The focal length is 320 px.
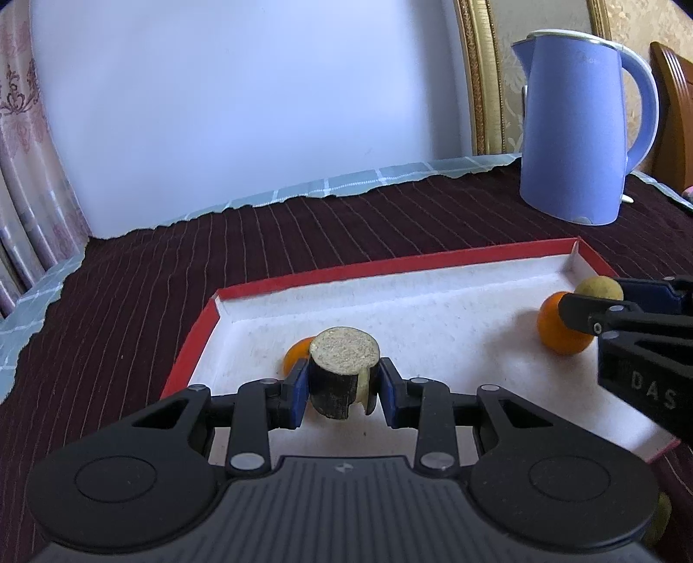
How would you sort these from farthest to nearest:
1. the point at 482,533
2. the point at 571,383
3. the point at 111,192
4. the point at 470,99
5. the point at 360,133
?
1. the point at 111,192
2. the point at 360,133
3. the point at 470,99
4. the point at 571,383
5. the point at 482,533

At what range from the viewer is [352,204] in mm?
431

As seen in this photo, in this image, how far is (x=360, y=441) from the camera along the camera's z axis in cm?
17.0

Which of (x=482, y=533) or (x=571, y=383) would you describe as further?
(x=571, y=383)

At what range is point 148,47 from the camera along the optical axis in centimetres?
55.3

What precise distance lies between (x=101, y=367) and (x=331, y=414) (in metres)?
0.263

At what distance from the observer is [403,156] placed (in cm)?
75.3

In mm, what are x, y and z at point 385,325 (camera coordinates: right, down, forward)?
(31, 27, 238)

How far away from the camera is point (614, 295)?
12.3 cm

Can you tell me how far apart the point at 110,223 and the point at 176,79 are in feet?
1.755

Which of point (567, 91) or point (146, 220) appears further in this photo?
point (146, 220)

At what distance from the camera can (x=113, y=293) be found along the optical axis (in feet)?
1.197

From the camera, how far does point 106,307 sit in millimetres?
339

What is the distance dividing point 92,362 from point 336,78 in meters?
0.723

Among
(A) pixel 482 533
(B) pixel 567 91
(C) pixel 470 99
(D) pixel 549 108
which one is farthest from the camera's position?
(C) pixel 470 99

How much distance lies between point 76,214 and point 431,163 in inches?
44.40

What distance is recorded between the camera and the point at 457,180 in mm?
440

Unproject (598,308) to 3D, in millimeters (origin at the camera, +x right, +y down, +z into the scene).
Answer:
(120, 9, 118)

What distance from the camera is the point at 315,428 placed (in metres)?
0.181

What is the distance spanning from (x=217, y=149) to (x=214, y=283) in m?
0.575

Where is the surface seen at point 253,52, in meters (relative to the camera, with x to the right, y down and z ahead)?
(-0.214, -0.559, 0.595)

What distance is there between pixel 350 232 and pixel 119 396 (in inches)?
11.67

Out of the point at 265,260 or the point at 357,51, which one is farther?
the point at 357,51
